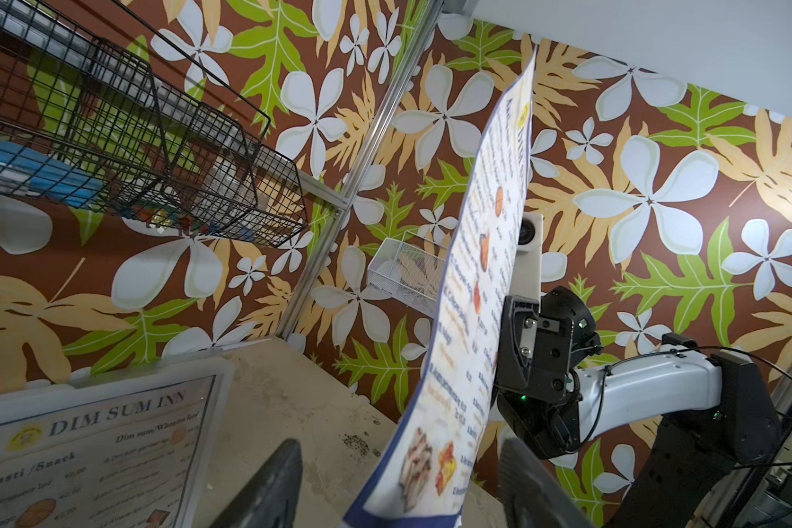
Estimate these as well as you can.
If the robot picked up the menus at x=403, y=516, it would carry it to the menu at x=74, y=480 by moving it to the left in the frame.
Pushing the menus at x=403, y=516 to the menu at x=74, y=480 moves it, in depth from the camera, farther
